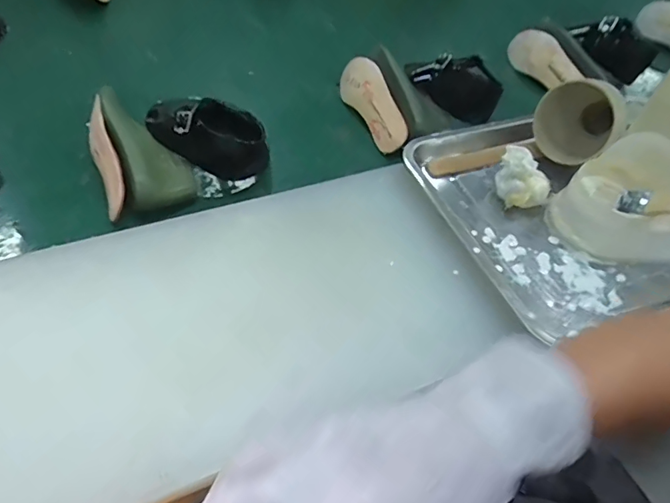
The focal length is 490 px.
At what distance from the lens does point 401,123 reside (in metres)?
0.634

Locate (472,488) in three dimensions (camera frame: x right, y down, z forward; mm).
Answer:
(55, 95, 196)

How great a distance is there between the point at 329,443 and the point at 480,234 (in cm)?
33.7

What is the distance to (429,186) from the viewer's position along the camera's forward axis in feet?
1.705

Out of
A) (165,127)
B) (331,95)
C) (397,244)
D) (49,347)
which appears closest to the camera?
(49,347)

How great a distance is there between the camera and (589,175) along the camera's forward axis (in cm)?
48.2

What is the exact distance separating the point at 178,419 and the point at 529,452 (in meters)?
0.278

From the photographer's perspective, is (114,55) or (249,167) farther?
(114,55)

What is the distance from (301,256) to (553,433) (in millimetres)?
290

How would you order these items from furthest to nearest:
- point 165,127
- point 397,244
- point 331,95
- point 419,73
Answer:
point 331,95, point 419,73, point 165,127, point 397,244

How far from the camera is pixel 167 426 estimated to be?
38.7 centimetres

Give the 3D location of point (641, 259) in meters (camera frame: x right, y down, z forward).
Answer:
(0.294, 0.008, 0.472)

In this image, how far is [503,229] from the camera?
0.495m

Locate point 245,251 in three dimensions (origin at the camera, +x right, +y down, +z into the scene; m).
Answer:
(-0.084, 0.000, 0.459)

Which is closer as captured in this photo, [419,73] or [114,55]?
[419,73]

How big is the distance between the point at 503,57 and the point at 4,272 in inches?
32.23

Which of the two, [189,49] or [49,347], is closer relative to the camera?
[49,347]

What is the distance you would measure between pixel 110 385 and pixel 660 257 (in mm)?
508

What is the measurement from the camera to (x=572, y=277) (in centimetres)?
45.7

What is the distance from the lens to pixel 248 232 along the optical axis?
18.45 inches

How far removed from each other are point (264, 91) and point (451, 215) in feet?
1.231

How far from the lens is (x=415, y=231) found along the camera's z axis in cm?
47.6

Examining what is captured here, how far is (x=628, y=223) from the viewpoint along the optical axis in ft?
1.457
